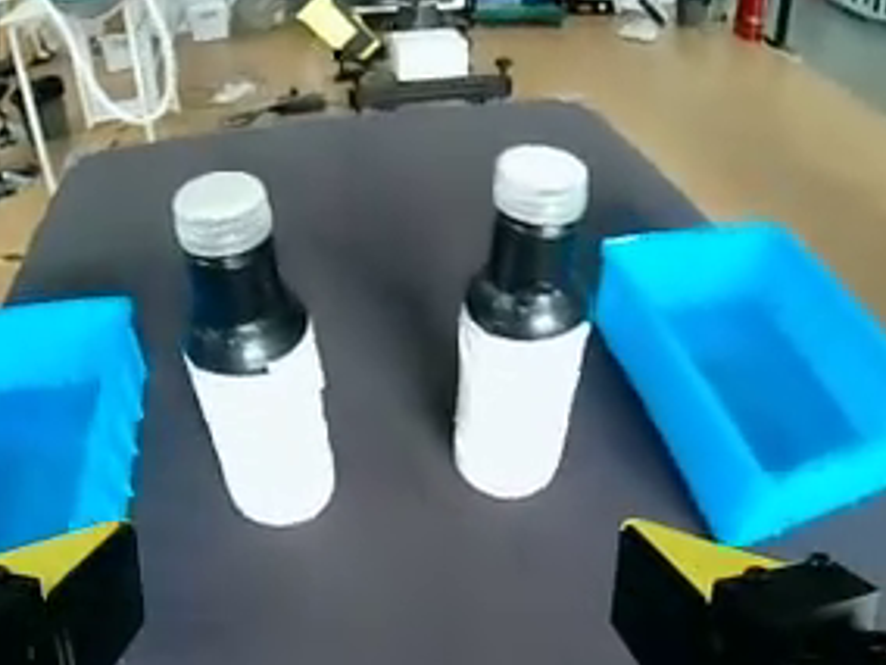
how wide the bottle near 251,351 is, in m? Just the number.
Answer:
0.059
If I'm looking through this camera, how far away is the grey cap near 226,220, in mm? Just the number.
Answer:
254
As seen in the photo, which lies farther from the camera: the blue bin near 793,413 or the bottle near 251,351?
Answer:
blue bin
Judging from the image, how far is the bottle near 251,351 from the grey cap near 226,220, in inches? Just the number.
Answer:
2.4
